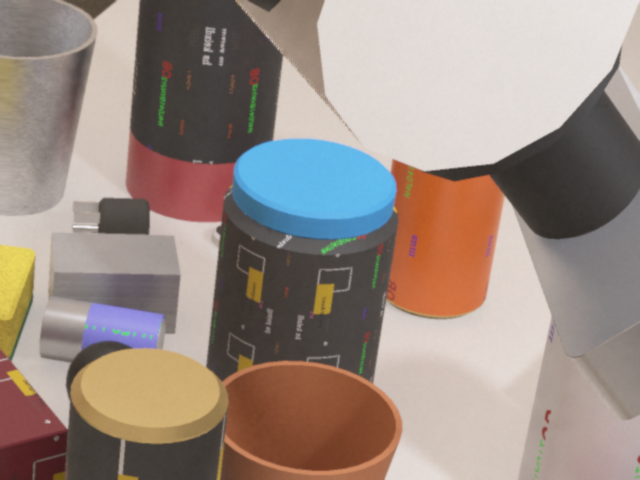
From where this photo was taken, how far away is the spot at (22, 68) (cm)? No need to be exact.
Answer: 112
From where this photo was taken, how far away is the spot at (243, 143) (cm)? No need to be exact.
Answer: 119
From where this photo was taken, how far away is the battery at (94, 326) (cm)? No need to be exact.
Answer: 104
